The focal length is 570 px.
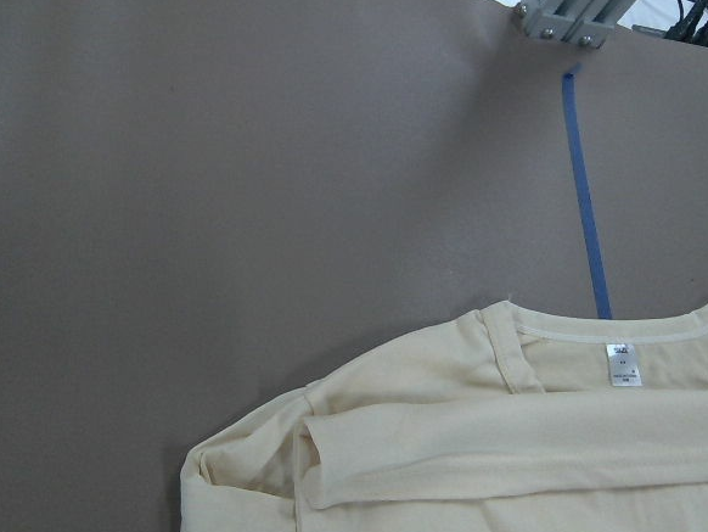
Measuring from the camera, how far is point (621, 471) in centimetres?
32.0

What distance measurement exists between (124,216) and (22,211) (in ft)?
0.17

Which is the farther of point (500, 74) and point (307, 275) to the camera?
point (500, 74)

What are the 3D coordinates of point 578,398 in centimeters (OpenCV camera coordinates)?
(13.0, 7.7, 32.9)

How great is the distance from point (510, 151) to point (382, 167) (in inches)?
3.71

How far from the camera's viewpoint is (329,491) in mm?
280

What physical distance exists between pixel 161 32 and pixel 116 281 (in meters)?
0.17

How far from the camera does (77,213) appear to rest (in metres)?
0.30

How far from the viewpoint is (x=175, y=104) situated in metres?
0.34

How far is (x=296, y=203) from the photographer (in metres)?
0.34

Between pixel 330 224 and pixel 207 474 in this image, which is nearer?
pixel 207 474

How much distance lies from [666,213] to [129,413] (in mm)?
369

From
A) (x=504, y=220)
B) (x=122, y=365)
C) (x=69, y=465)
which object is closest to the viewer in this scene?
(x=69, y=465)

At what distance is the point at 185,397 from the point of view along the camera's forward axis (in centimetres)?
28.3

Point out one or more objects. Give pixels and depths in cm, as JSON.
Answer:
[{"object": "shirt", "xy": [501, 464], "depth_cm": 30.6}]

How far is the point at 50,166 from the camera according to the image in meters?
0.31

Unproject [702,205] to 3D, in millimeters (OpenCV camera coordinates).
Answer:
(251, -44, 412)

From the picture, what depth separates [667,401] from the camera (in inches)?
13.50
